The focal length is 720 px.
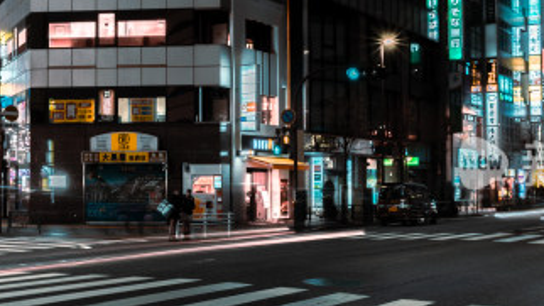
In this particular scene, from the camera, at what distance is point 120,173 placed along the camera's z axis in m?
38.1

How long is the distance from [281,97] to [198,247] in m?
22.1

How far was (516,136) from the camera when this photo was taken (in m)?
84.5

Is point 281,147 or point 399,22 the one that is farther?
point 399,22

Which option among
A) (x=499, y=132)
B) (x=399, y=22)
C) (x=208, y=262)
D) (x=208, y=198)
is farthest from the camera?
(x=499, y=132)

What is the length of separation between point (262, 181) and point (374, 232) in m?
12.4

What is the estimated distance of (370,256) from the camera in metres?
19.5

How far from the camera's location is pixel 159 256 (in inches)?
766

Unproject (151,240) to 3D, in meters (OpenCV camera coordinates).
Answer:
(-4.48, 3.25, 26.39)

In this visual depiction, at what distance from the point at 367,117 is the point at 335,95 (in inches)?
162

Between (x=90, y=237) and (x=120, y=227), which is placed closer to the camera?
(x=90, y=237)

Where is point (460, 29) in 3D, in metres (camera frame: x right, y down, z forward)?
(14.81, -9.92, 61.60)

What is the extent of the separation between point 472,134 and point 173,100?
4086 centimetres

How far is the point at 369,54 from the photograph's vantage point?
5189 centimetres

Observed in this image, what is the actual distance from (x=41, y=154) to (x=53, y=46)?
5868mm

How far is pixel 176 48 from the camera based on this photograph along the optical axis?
38.0 m

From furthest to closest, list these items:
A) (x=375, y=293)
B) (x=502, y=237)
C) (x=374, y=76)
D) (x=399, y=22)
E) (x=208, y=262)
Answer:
(x=399, y=22), (x=374, y=76), (x=502, y=237), (x=208, y=262), (x=375, y=293)

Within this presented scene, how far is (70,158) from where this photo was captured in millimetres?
37544

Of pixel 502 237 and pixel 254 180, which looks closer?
pixel 502 237

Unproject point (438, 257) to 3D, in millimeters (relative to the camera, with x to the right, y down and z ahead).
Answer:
(4122, 2662, 19243)

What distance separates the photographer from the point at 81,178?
123ft

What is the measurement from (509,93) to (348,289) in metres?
71.9

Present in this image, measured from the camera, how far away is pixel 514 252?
829 inches
